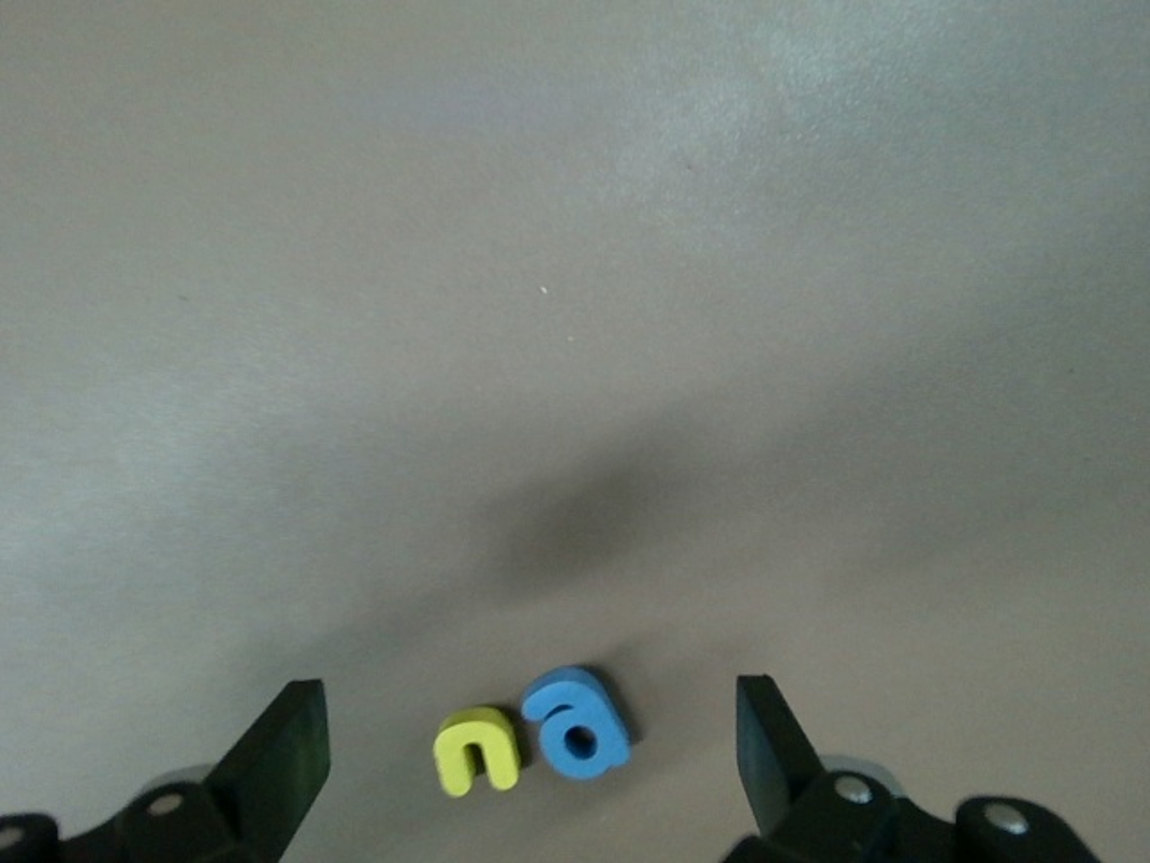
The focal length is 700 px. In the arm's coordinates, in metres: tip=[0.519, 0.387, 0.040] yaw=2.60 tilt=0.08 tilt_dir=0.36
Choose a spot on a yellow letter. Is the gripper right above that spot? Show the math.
Yellow letter: at (480, 727)
Going straight down, the gripper lands at: (548, 607)
Gap right in the image ≈ -0.020 m
Gap up in the image ≈ -0.034 m
Image right, in the arm's axes = (cos(yaw), sin(yaw)) = (cos(2.60), sin(2.60)) = (-0.857, 0.516)
Image up, in the arm's axes = (-sin(yaw), cos(yaw)) = (-0.516, -0.857)
Move = gap right × image right + gap up × image up = -0.020 × (-0.857, 0.516) + (-0.034) × (-0.516, -0.857) = (0.035, 0.019) m
Goal = tip + move = (0.519, 0.387) + (0.035, 0.019) = (0.554, 0.406) m
Distance to move = √(0.035² + 0.019²) = 0.040 m
Lined up (within 0.02 m)? 0.040 ≥ 0.02, so no
